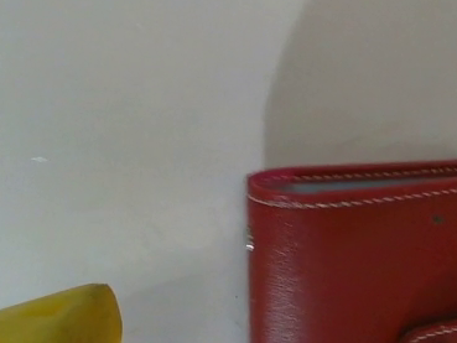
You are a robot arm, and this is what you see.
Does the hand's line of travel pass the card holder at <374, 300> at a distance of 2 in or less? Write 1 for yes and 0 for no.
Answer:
1
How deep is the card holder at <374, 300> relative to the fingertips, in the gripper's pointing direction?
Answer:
2.9 cm
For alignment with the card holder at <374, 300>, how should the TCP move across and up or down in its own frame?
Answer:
1.8 cm right and 2.7 cm down
